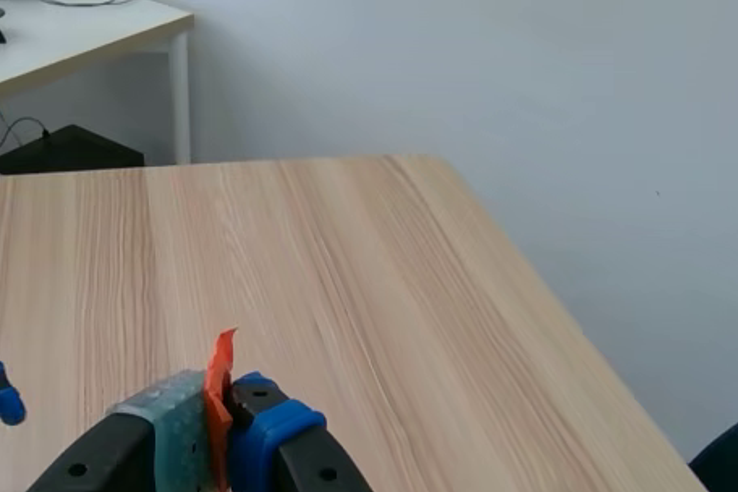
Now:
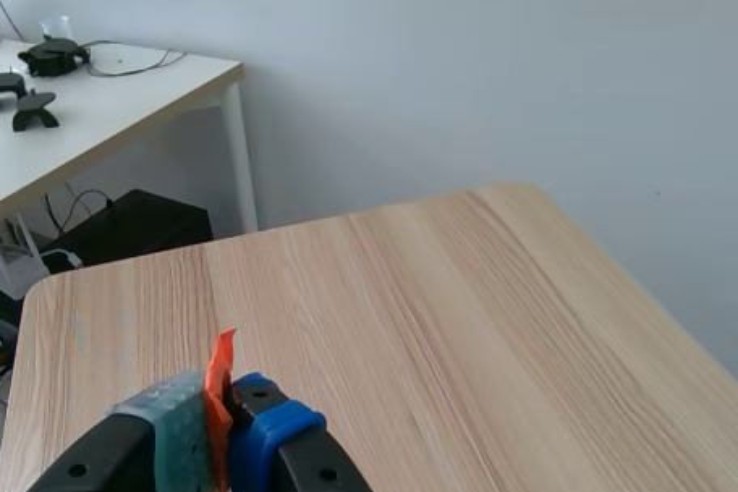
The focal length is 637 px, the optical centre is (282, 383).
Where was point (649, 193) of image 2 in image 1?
[540, 184]
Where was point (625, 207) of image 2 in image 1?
[520, 195]
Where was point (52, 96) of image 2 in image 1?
[1, 12]
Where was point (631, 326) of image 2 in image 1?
[506, 277]
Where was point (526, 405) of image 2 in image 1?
[413, 328]
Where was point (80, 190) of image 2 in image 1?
[13, 118]
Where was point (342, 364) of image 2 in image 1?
[261, 282]
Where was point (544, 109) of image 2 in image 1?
[461, 97]
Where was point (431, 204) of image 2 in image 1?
[353, 162]
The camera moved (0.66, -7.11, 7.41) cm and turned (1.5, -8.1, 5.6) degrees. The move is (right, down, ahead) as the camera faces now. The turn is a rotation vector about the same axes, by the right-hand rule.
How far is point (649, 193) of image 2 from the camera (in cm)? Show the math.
Match in image 1: (540, 184)
Lens distortion: small
Corrected for the turn = (540, 184) rotated by (-1.5, 8.1, -5.6) degrees = (627, 159)
Disparity in y = 159 - 193 = -34 px
Pixels from centre = 159 - 383 = -224 px
Depth = (focal length * move down - pixels from centre * move ahead) / disparity = (637 * (-7.11) - (-224) * 7.41) / (-34) = (-4529.07 - (-1659.84)) / (-34) = -2869.23 / (-34) = 84.4 cm
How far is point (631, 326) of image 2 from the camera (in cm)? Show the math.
Match in image 1: (506, 277)
Lens distortion: small
Corrected for the turn = (506, 277) rotated by (-1.5, 8.1, -5.6) degrees = (600, 261)
Disparity in y = 261 - 326 = -65 px
Pixels from centre = 261 - 383 = -122 px
Depth = (focal length * move down - pixels from centre * move ahead) / disparity = (637 * (-7.11) - (-122) * 7.41) / (-65) = (-4529.07 - (-904.02)) / (-65) = -3625.05 / (-65) = 55.8 cm
